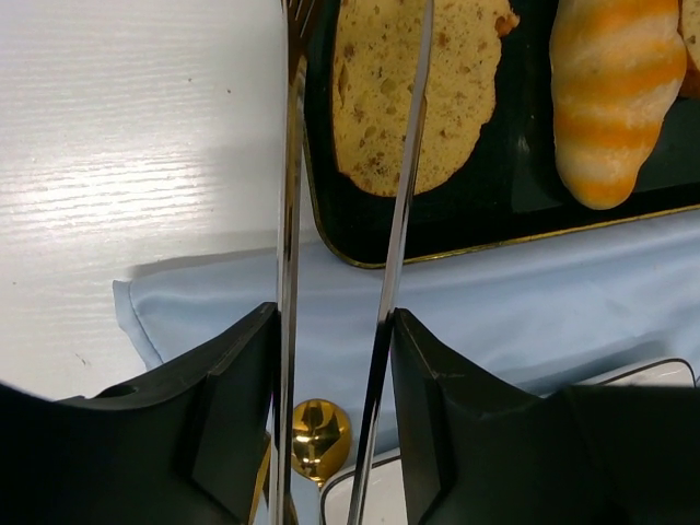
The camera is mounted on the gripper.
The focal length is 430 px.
<question>Between the spot at pixel (436, 323) and the spot at pixel (354, 59), which is further from where the shot was taken?</question>
<answer>the spot at pixel (436, 323)</answer>
<question>For this image, is the camera closer to the spot at pixel (119, 381) or not, when compared with the spot at pixel (420, 502)?</question>
<answer>no</answer>
<question>i need the depth for the spot at pixel (77, 290)</question>
<answer>20.7 cm</answer>
<question>Estimate how far from the lens the spot at pixel (271, 107) is.</question>
<answer>20.2 cm</answer>
<question>From this vantage point, how far off is the spot at pixel (465, 231)?</question>
<answer>23.0 cm</answer>
<question>Length of the straight line joining the spot at pixel (436, 323) and the spot at pixel (465, 231)?</question>
<answer>5.5 cm</answer>
